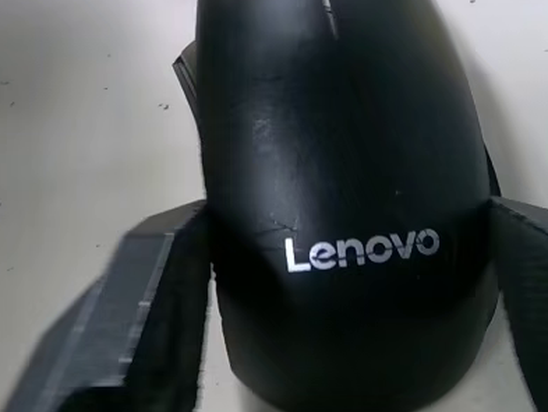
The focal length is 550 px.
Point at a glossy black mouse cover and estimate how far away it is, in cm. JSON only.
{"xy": [345, 154], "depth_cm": 9.1}
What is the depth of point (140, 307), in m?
0.06
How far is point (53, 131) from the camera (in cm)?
14.5
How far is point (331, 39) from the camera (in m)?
0.10
